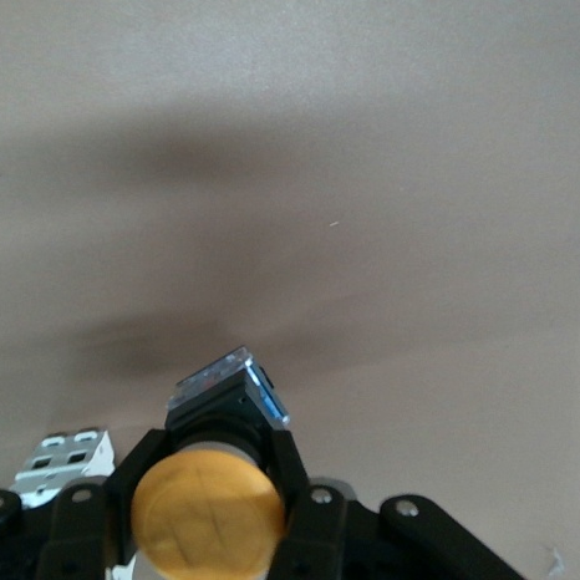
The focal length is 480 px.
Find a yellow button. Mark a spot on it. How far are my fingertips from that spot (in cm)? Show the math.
Where the fingertips would meet: pixel (221, 458), depth ≈ 16.4 cm
Yellow button: pixel (207, 510), depth ≈ 11.7 cm
Ahead = object depth − fingertip depth = 11.7 − 16.4 = -4.7 cm
Right of the fingertips ≈ 0.0 cm
Down from the fingertips ≈ -0.4 cm
Straight-line distance = √(ahead² + right² + down²) = √((-4.7)² + 0.0² + (-0.4)²) = 4.7 cm
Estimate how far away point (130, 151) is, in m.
0.203
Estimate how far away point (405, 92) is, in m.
0.201
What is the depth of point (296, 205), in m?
0.214
